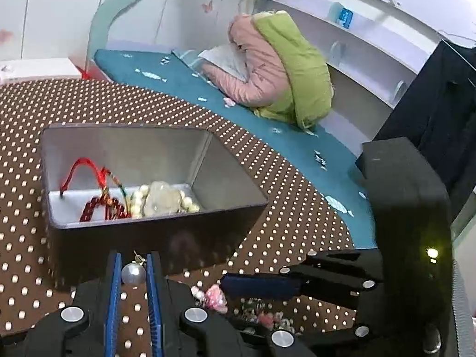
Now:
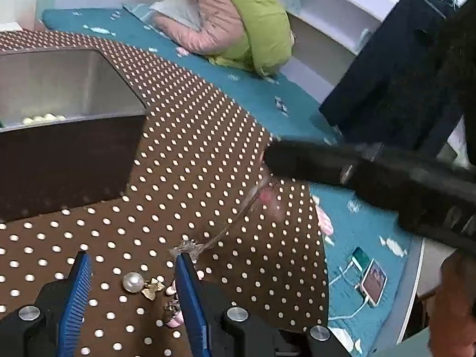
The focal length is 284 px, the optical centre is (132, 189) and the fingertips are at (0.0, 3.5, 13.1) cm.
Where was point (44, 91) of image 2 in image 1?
[155, 162]
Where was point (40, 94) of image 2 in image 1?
[151, 164]
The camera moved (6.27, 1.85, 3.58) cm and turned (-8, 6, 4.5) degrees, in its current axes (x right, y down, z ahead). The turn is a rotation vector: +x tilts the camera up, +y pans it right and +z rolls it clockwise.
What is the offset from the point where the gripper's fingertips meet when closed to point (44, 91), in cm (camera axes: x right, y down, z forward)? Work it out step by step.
Same point in image 1: (155, 162)
Lens distortion: too large to triangulate
Estimated depth ≈ 20.7 cm
Right of the camera ≈ -7.0 cm
Down from the camera ≈ -7.7 cm
Offset = (right, down, depth) − fingertips = (-7.0, -7.7, 20.7) − (0.0, 3.5, 13.1) = (-7.0, -11.2, 7.6) cm
Between the fingers? no
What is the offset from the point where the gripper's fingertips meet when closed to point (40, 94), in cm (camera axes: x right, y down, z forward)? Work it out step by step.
Same point in image 1: (151, 164)
Lens distortion: too large to triangulate
Estimated depth ≈ 20.8 cm
Right of the camera ≈ -7.3 cm
Down from the camera ≈ -7.5 cm
Offset = (right, down, depth) − fingertips = (-7.3, -7.5, 20.8) − (0.0, 3.5, 13.1) = (-7.3, -11.0, 7.7) cm
Between the fingers? no
